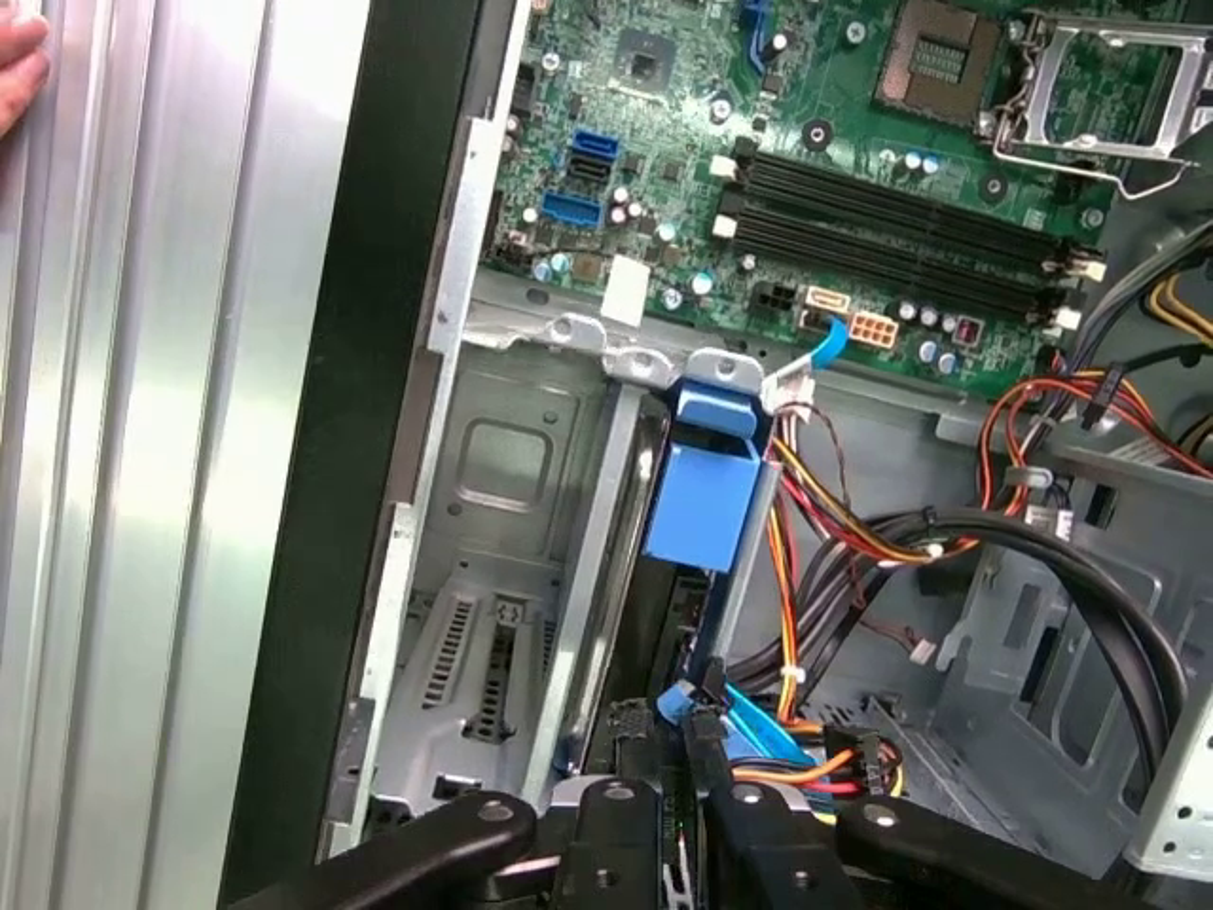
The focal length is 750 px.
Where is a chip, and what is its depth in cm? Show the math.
Location: (944, 46)
Opposite edges: (890, 46), (986, 76)
Span in the image = sqrt((986 - 890)^2 + (76 - 46)^2) = 101 px
Real span ≈ 4.1 cm
Depth = focal length * real span / span in the image = 750 * 4.1 / 101 = 30.4 cm
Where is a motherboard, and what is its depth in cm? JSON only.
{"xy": [785, 156], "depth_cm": 29.6}
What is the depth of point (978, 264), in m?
0.31
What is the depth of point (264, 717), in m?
0.16
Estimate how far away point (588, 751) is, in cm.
18.7
